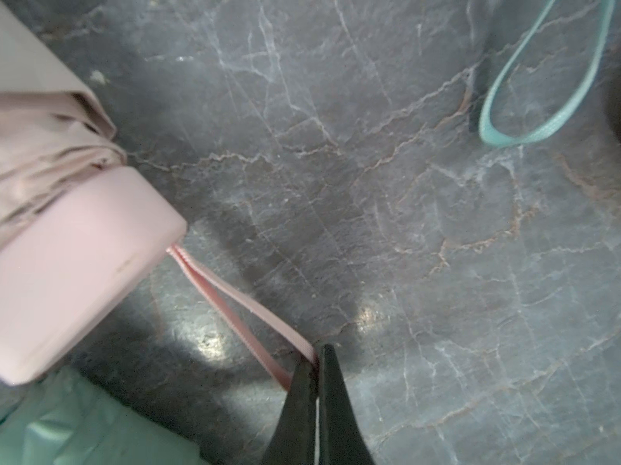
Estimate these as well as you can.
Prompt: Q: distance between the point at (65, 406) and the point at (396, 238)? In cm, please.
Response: 11.3 cm

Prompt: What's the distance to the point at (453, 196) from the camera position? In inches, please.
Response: 3.8 in

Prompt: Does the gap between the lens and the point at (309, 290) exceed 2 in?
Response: yes

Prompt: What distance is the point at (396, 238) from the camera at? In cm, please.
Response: 9.9 cm

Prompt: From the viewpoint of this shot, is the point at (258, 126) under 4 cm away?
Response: no

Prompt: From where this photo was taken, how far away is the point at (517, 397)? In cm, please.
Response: 11.8 cm

